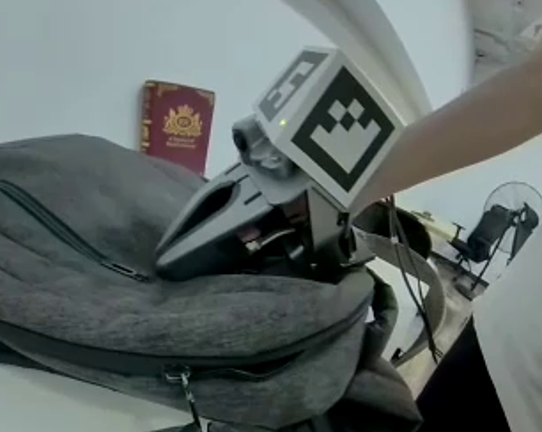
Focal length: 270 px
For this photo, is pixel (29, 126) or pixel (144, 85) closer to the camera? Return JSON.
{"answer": "pixel (29, 126)"}

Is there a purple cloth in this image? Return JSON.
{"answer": false}

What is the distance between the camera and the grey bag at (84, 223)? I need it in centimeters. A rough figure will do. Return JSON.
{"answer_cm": 19}

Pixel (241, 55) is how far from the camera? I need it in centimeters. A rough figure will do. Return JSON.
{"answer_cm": 72}

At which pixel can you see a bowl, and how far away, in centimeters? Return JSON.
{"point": null, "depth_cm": null}

